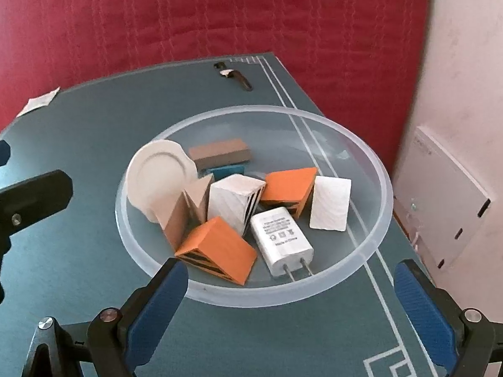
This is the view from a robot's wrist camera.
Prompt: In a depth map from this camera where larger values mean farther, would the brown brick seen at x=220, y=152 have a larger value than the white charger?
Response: yes

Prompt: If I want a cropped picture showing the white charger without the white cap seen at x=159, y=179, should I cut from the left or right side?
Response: left

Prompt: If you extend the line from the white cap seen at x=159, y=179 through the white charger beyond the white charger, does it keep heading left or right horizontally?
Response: right

